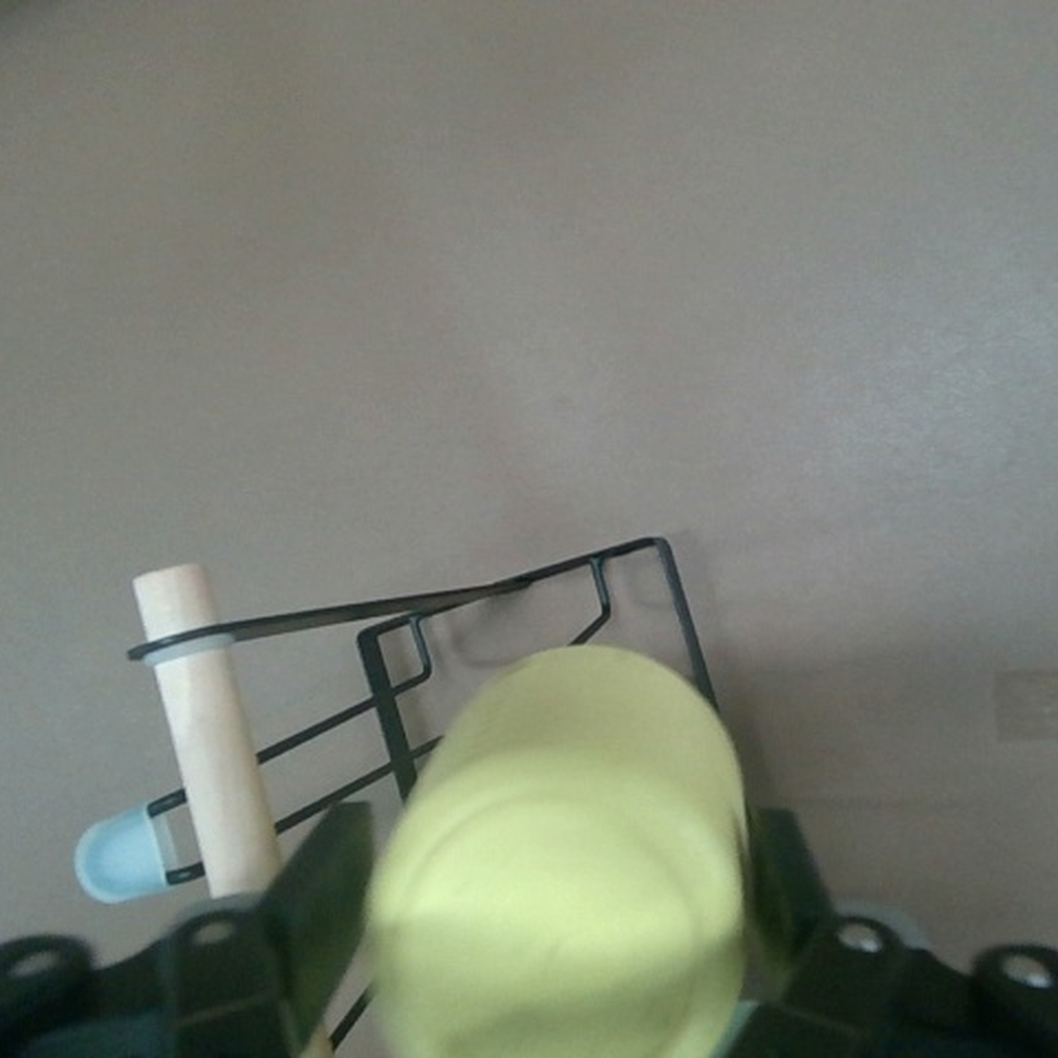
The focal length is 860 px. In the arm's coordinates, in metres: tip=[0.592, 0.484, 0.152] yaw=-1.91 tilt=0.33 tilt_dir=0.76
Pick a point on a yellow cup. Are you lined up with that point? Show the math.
Yellow cup: pixel (567, 860)
Spot straight below the gripper: (568, 842)
Offset right in the picture ≈ 0.014 m
Offset up in the picture ≈ 0.010 m (measured parallel to the ground, though from here the point appears below the landing spot)
Picture right, in the arm's axes = (cos(yaw), sin(yaw)) = (cos(-1.91), sin(-1.91)) = (-0.333, -0.943)
Picture up, in the arm's axes = (-sin(yaw), cos(yaw)) = (0.943, -0.333)
Move = offset right × picture right + offset up × picture up = 0.014 × (-0.333, -0.943) + 0.010 × (0.943, -0.333) = (0.005, -0.017) m
Goal = tip + move = (0.592, 0.484) + (0.005, -0.017) = (0.597, 0.467) m
Length of the move = √(0.005² + (-0.017)²) = 0.018 m
Lined up (within 0.02 m)? 0.018 < 0.02, so yes
